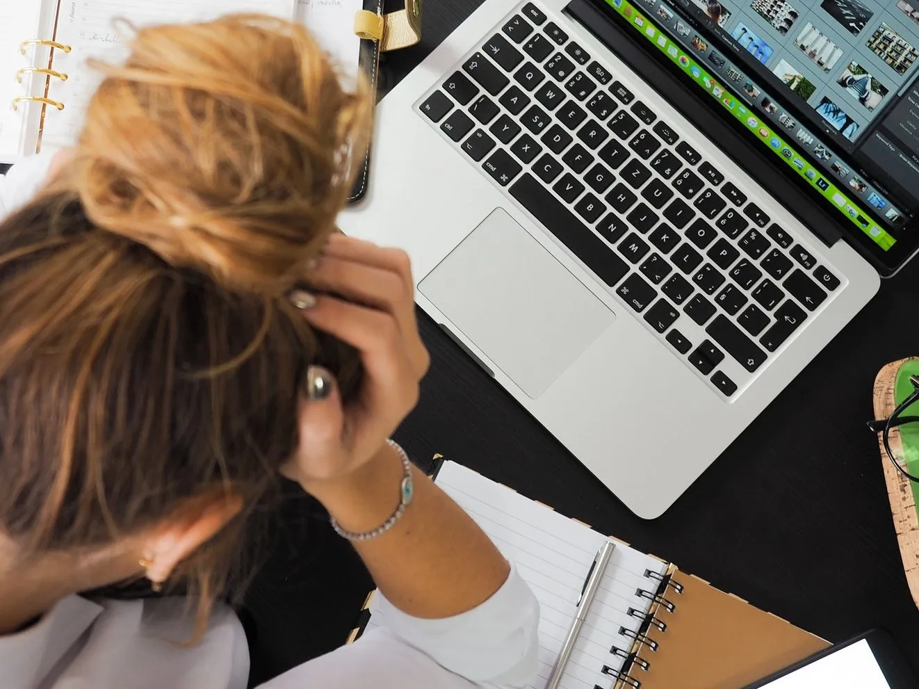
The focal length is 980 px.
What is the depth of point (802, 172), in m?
0.627
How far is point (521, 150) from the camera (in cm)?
64.9
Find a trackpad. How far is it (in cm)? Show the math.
Pixel: (517, 302)
Endpoints: (454, 249), (578, 357)
Size in pixels = sqrt((578 - 454)^2 + (357 - 249)^2) = 164 px
True size: about 10.6 cm
Depth = focal length * true size / size in pixels = 980 * 10.6 / 164 = 63.3 cm
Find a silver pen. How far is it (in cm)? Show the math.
Pixel: (581, 610)
Endpoints: (550, 688), (610, 541)
Size in pixels = sqrt((610 - 550)^2 + (688 - 541)^2) = 159 px
True size: about 9.5 cm
Depth = focal length * true size / size in pixels = 980 * 9.5 / 159 = 58.6 cm
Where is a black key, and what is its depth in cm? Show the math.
Pixel: (569, 230)
Endpoints: (516, 181), (621, 278)
Size in pixels = sqrt((621 - 516)^2 + (278 - 181)^2) = 143 px
True size: about 9.4 cm
Depth = focal length * true size / size in pixels = 980 * 9.4 / 143 = 64.4 cm
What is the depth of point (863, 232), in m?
0.623
